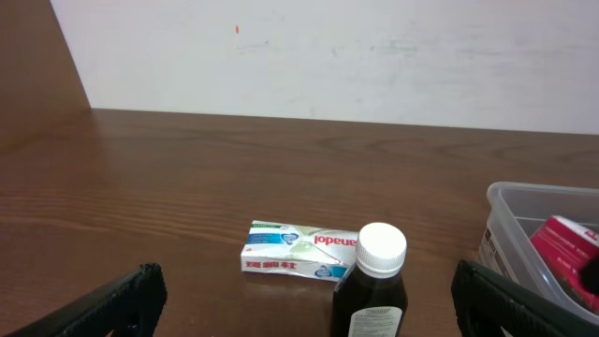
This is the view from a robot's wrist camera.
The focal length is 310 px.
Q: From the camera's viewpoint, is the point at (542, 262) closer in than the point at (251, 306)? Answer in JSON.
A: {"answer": true}
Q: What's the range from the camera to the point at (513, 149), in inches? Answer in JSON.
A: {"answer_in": 20}
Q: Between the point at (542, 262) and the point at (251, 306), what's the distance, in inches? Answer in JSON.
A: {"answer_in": 9}
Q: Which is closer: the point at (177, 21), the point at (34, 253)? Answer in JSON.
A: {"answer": "point at (34, 253)"}
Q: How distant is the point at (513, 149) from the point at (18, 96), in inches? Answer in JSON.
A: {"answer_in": 34}
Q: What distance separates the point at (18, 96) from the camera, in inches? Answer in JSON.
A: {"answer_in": 21}
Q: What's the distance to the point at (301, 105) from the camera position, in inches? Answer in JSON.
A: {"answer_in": 24}
